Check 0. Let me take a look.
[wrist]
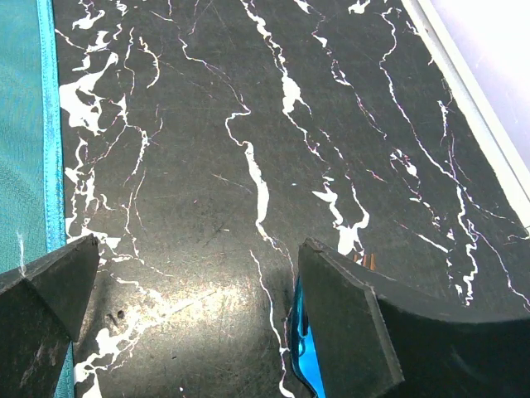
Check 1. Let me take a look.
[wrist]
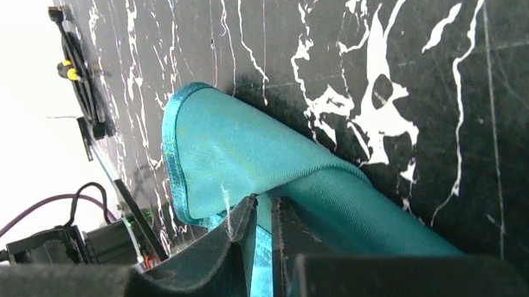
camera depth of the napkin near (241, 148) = 14cm
